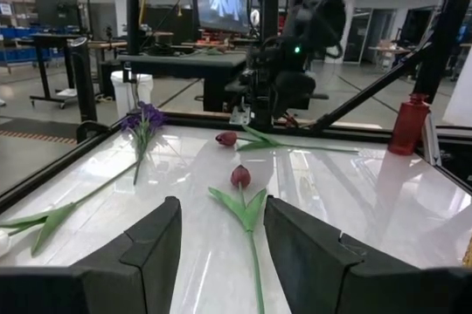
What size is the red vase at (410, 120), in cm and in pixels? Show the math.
Physical size ≈ 13.8 cm
Endpoints: (400, 154), (419, 94)
Size in pixels = √((419 - 400)² + (154 - 94)²) = 63 px
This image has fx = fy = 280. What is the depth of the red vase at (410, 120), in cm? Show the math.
Depth = focal length · physical size / size in pixels = 280 · 13.8 / 63 = 61.3 cm
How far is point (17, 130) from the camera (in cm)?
317.2
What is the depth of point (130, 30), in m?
1.091
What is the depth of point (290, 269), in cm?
8.3
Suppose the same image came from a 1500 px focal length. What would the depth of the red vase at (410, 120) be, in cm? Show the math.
Depth = focal length · physical size / size in pixels = 1500 · 13.8 / 63 = 328.6 cm
